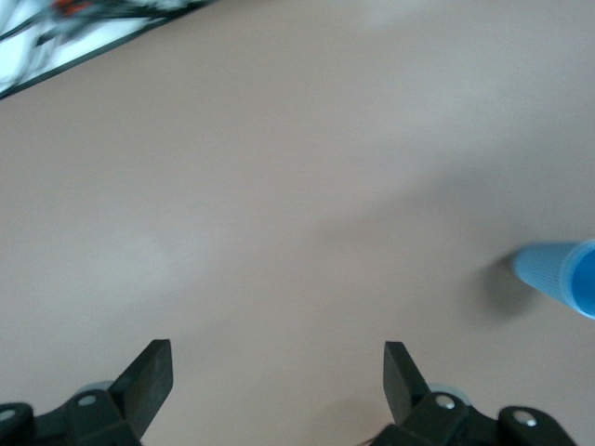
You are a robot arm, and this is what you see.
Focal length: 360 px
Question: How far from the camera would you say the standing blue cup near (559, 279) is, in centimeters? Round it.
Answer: 37 cm

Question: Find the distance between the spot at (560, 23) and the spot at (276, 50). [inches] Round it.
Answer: 14 in

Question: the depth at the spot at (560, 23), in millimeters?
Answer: 457 mm

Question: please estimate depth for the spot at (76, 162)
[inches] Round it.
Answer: 18 in

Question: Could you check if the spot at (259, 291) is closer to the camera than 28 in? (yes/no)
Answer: Yes

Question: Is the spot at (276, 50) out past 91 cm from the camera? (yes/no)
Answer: No

